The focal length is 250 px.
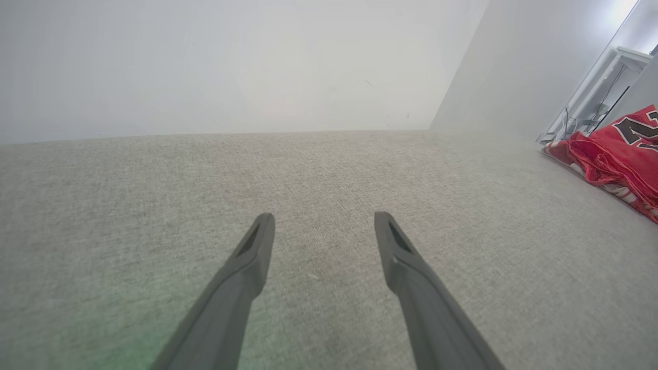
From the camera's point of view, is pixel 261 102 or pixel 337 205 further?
pixel 261 102

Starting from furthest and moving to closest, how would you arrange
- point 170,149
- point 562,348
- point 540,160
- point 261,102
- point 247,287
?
point 261,102 > point 540,160 > point 170,149 > point 562,348 > point 247,287

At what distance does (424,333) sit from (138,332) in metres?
0.098

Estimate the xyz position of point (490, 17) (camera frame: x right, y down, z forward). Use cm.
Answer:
(40.4, -39.9, 60.5)

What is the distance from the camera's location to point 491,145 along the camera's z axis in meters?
0.297

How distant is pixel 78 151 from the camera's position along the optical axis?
0.167 metres

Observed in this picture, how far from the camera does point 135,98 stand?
321 mm

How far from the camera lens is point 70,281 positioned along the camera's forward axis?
0.098m

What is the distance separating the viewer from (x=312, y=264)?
0.399 ft

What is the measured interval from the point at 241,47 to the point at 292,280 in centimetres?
34.1

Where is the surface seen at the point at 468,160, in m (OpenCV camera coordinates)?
(0.138, -0.018, 0.247)

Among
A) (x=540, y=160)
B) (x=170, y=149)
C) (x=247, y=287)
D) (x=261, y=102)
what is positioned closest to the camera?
(x=247, y=287)

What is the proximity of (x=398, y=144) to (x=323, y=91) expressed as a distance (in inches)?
9.94

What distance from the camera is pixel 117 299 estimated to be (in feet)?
0.315

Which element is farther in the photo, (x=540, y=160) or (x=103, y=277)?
(x=540, y=160)

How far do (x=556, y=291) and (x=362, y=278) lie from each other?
115mm

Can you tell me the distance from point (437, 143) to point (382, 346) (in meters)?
0.219

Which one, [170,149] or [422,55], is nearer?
[170,149]

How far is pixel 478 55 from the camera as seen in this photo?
666 mm

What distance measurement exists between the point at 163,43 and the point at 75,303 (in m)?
0.316

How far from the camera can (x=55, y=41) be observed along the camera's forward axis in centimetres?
25.1

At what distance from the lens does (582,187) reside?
25.2 centimetres

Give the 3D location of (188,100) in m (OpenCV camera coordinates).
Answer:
(-0.197, -0.111, 0.354)
